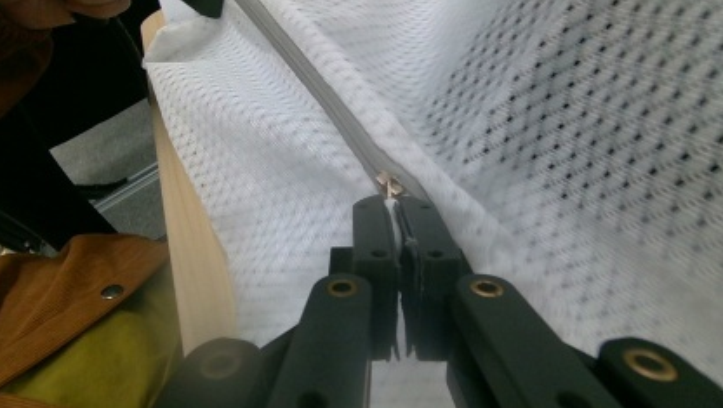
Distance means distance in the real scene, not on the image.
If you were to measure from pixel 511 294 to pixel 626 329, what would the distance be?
55mm

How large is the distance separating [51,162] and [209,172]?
337 millimetres

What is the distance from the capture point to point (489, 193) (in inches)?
5.26

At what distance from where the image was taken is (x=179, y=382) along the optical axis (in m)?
0.050

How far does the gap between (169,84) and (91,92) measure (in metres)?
1.379

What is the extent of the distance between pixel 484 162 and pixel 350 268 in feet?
0.254

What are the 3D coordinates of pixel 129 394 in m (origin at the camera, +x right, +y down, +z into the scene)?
(-0.143, 0.118, 0.229)

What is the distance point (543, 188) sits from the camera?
0.135 metres

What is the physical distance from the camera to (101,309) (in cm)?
26.6

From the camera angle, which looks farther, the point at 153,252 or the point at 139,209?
the point at 139,209

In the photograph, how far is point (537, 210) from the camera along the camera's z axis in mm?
122

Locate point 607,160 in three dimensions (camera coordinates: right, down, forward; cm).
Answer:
(8.0, -1.4, 12.3)

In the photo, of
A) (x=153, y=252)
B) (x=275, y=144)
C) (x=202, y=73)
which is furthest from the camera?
(x=153, y=252)

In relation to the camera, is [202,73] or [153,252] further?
[153,252]

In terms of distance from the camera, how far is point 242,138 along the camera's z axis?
7.15 inches

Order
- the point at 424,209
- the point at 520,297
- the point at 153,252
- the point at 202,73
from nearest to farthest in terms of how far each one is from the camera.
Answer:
the point at 520,297, the point at 424,209, the point at 202,73, the point at 153,252

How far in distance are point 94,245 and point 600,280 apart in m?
0.392

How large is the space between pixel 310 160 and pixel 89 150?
5.713 feet

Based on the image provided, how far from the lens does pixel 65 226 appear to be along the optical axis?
0.420 m

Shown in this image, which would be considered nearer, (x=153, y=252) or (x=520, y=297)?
(x=520, y=297)

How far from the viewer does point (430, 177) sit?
12.5 cm

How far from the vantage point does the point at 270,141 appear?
0.571 feet

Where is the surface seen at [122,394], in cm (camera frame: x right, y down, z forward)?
(-14.7, 11.8, 22.8)
